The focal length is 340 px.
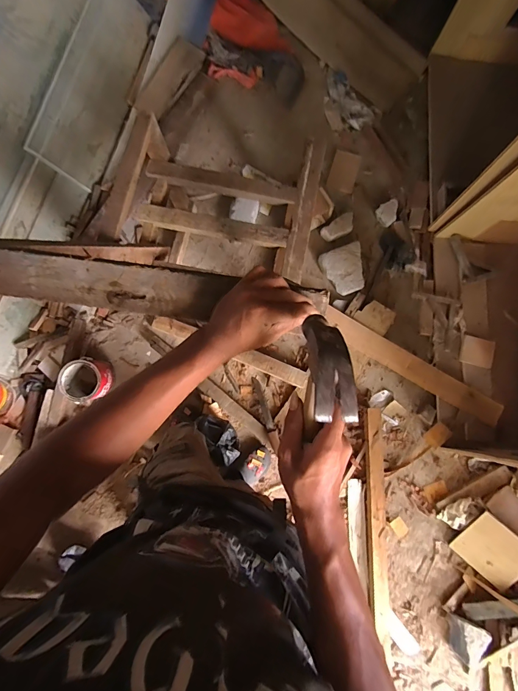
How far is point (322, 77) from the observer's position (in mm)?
1653

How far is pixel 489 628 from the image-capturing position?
1.257m

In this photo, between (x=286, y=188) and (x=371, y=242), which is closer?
(x=286, y=188)

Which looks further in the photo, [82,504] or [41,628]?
[82,504]

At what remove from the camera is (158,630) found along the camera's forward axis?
0.700 feet

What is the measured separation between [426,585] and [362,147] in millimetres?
1860

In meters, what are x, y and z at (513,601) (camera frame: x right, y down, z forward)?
(0.918, 0.925, 1.235)

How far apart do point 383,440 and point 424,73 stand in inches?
66.83

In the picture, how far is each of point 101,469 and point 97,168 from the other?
162.4 cm

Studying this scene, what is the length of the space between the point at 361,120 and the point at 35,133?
1402 mm

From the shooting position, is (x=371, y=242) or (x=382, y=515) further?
(x=371, y=242)

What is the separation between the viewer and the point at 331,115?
5.320ft

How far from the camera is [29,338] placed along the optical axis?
1376 millimetres

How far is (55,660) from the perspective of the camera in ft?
0.581

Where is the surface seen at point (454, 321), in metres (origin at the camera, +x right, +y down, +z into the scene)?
(0.812, -0.100, 1.422)

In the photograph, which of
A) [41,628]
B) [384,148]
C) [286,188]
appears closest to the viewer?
[41,628]

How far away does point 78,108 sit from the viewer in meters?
1.437

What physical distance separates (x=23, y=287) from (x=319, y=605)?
51.9 centimetres

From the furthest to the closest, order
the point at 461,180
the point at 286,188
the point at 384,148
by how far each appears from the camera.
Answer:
1. the point at 384,148
2. the point at 461,180
3. the point at 286,188

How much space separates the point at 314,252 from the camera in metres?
1.494

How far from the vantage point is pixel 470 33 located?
1497 millimetres

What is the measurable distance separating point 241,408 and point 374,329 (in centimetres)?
65.1

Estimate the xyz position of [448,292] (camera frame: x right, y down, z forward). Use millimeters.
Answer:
(798, -225, 1444)
